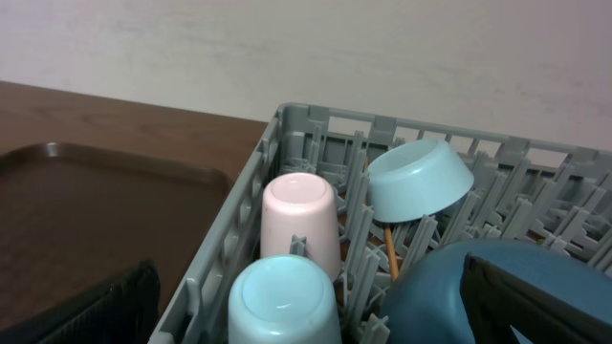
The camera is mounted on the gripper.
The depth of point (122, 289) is 77 mm.
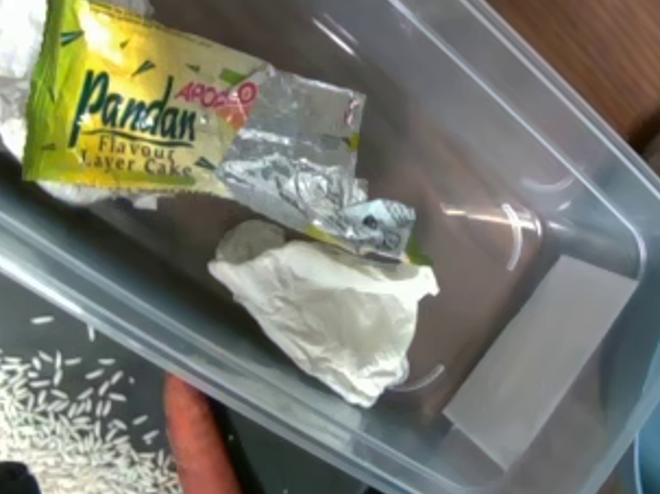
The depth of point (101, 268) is 259 mm.
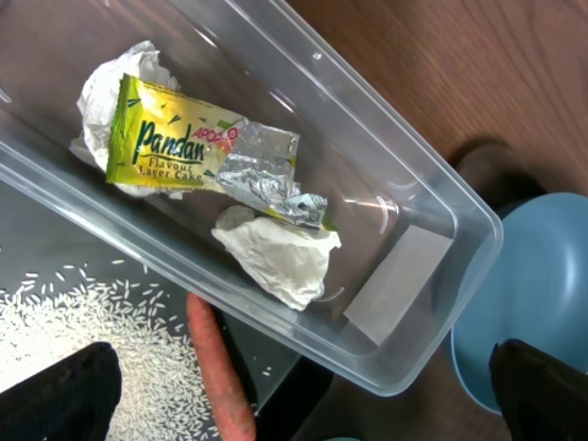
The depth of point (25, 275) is 249 mm.
